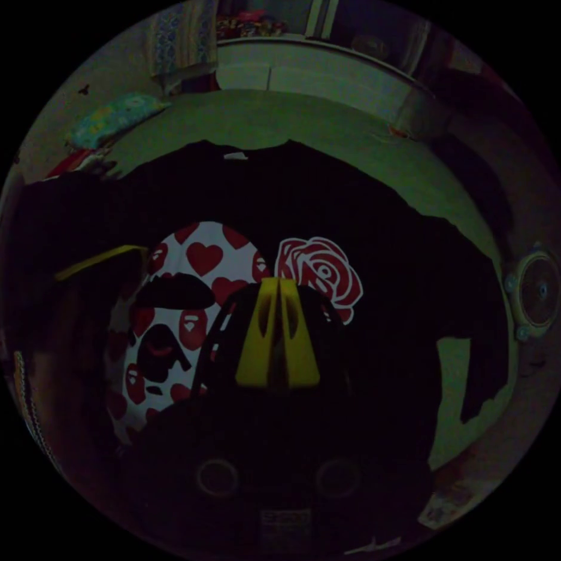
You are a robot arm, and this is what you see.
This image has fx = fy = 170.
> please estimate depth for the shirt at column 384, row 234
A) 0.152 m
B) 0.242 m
B
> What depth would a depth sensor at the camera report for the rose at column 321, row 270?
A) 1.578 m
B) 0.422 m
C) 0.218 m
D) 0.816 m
C
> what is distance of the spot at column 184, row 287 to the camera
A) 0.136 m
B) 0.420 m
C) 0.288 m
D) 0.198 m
D
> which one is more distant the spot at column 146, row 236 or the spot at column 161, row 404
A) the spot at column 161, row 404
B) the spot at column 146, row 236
B
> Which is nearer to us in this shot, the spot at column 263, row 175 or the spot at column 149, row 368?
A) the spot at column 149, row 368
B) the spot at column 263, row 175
A
